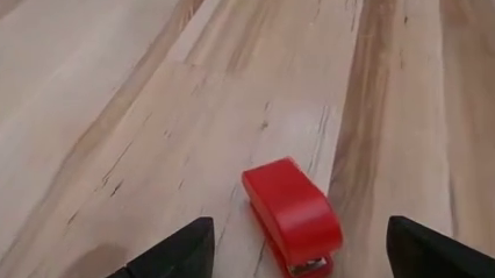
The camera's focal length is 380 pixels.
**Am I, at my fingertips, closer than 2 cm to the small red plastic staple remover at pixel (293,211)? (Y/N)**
Y.

